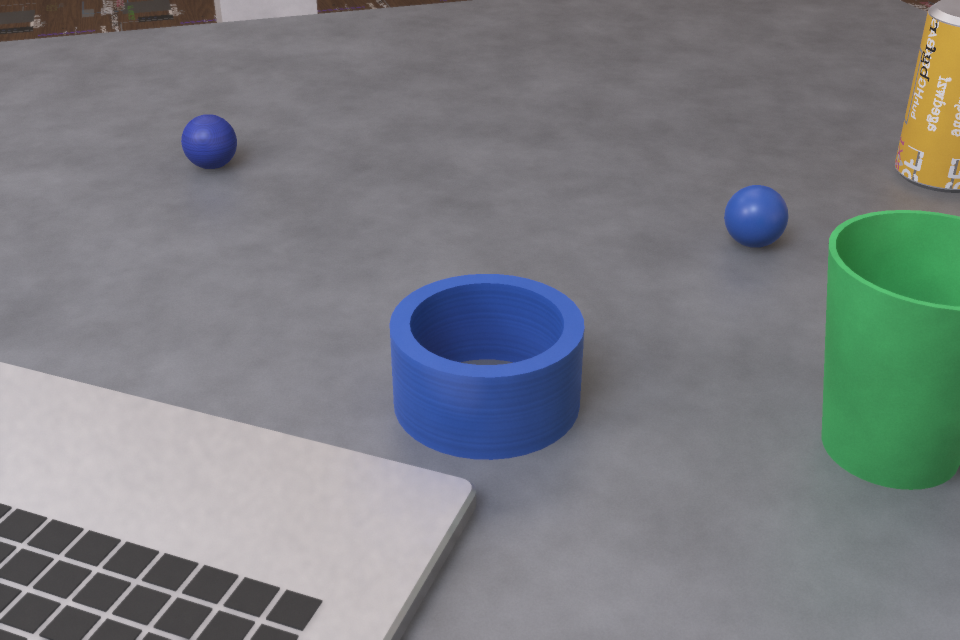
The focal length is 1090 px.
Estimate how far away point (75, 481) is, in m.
0.49
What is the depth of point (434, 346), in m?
0.58
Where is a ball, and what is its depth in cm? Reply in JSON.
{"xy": [756, 216], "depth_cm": 67.8}
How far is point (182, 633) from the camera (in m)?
0.41
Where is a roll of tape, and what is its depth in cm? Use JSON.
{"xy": [486, 394], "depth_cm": 50.1}
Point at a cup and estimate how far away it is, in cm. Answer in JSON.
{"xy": [894, 348], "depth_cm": 45.9}
